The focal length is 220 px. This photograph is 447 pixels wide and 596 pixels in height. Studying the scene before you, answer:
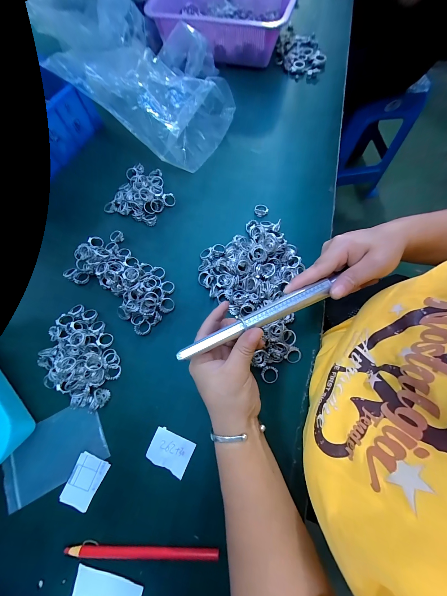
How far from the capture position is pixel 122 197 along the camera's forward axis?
0.39 m

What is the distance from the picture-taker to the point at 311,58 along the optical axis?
0.47m

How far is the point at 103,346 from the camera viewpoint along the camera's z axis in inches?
12.29

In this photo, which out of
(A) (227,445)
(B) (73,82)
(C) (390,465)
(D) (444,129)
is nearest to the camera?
(C) (390,465)

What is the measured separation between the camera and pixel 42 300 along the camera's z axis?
0.34 metres

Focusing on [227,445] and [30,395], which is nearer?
[227,445]

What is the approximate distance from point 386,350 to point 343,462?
96 millimetres

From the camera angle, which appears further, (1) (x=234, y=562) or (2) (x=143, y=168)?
(2) (x=143, y=168)

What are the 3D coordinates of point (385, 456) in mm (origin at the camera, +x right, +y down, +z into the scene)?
(100, 97, 135)

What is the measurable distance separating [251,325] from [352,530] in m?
0.15

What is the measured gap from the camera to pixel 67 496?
0.26 meters

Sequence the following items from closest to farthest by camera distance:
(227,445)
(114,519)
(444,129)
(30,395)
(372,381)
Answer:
(372,381) → (227,445) → (114,519) → (30,395) → (444,129)

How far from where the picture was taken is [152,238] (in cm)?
37.7

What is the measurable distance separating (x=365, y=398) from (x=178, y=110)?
1.691 ft

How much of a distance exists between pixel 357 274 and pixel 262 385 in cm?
17.8

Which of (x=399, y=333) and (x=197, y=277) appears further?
(x=197, y=277)

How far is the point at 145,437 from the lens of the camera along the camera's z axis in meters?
0.28

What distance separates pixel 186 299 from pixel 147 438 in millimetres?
190

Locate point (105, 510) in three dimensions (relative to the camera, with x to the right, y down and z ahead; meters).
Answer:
(-0.138, 0.249, 0.257)

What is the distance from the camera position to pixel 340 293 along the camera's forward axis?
0.774ft

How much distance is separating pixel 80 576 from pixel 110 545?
36mm

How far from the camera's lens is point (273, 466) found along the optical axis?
0.22m

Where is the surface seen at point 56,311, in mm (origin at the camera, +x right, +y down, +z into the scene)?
(-259, 22, 342)
